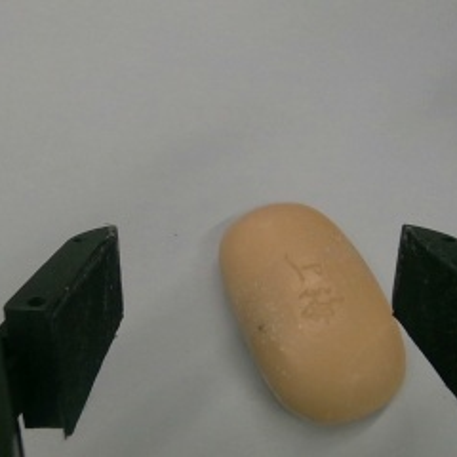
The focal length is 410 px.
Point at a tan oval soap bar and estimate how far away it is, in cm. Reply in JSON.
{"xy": [311, 309], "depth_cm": 15.0}
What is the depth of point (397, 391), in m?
0.161
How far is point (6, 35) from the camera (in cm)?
28.6
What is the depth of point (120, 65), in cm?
26.8
